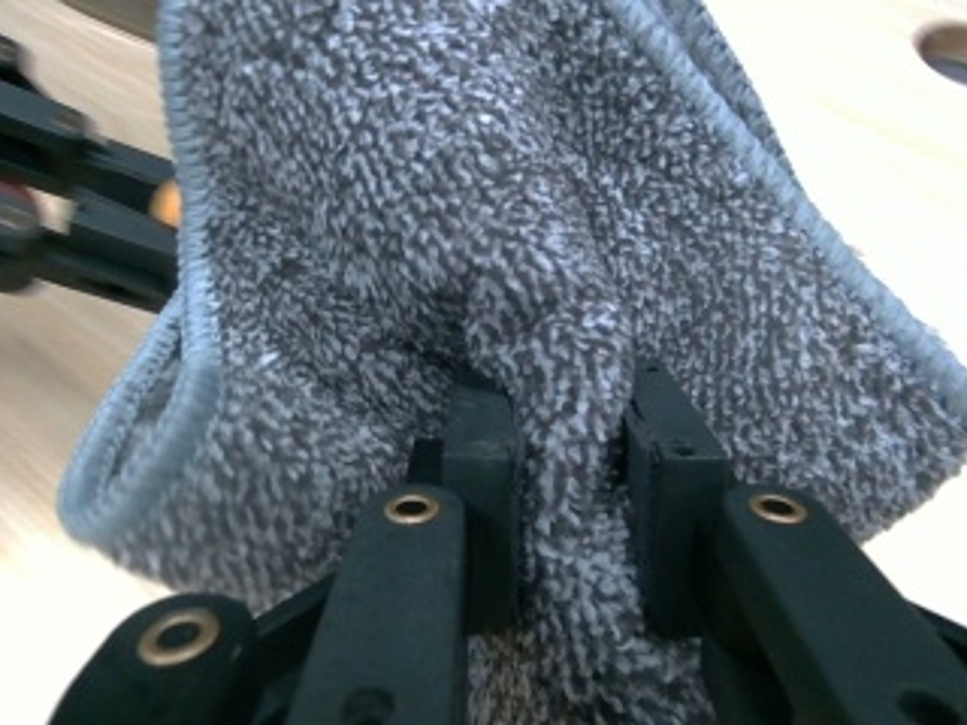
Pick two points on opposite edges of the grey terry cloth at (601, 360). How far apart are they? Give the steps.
Real size ≈ 13.2 cm
Endpoints: (134, 360), (953, 360)
Size in the image = 953 - 134 = 819 px
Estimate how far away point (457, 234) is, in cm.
9.2
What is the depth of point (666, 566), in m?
0.078
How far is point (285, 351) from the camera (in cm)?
9.6
